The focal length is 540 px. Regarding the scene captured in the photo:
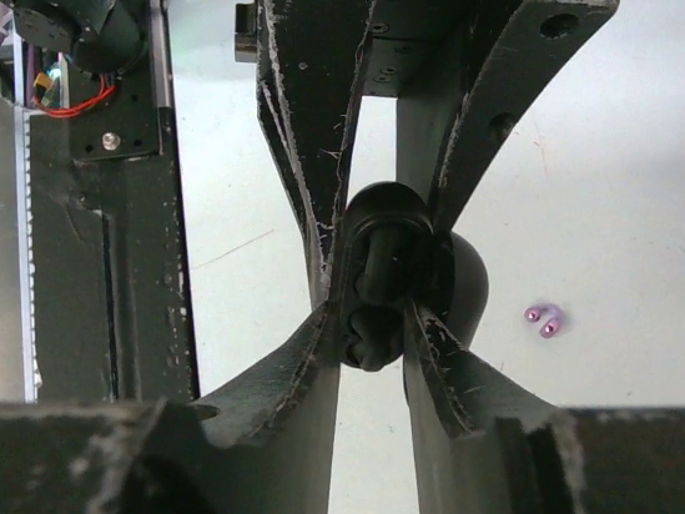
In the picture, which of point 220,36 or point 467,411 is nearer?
point 467,411

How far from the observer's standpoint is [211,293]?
0.44 m

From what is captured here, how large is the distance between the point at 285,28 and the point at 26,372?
16.74 inches

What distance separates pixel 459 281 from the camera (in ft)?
0.44

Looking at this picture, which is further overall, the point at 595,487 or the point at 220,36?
the point at 220,36

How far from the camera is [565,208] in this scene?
17.61 inches

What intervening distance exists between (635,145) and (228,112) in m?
0.36

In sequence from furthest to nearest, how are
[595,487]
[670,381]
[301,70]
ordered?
[670,381], [301,70], [595,487]

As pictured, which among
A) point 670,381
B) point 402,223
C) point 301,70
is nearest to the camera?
point 301,70

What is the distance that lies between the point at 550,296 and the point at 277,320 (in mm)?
226

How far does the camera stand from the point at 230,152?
0.46 metres

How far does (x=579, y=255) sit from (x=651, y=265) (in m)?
0.06

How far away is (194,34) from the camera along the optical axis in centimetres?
47.5

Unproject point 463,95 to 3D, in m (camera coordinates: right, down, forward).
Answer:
(0.030, -0.040, 0.130)

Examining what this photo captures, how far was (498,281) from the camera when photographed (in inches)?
17.32

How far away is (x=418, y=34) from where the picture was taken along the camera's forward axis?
0.14 metres

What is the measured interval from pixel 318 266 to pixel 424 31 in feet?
0.24

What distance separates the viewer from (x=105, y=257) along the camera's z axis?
0.45 m

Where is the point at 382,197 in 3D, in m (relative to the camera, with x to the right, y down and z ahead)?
(0.011, -0.016, 0.144)

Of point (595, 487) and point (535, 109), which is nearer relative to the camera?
point (595, 487)

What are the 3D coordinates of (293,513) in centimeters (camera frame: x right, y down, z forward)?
(-0.7, 3.6, 7.6)

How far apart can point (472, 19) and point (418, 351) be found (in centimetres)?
7.9

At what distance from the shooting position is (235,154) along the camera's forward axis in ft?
1.51
